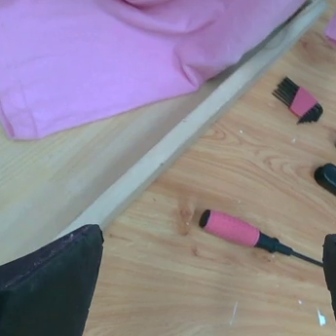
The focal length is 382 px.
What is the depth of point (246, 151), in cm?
40.2
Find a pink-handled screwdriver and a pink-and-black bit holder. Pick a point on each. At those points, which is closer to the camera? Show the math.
Pink-handled screwdriver: pixel (247, 232), depth ≈ 35.3 cm
Pink-and-black bit holder: pixel (299, 101), depth ≈ 44.1 cm
Depths: 35.3 < 44.1
Answer: pink-handled screwdriver
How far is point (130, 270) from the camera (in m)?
0.326
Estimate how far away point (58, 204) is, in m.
0.316
